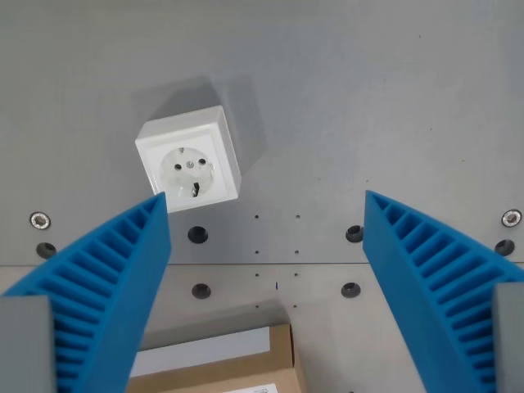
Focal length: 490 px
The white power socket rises 4.9 cm from the tabletop.
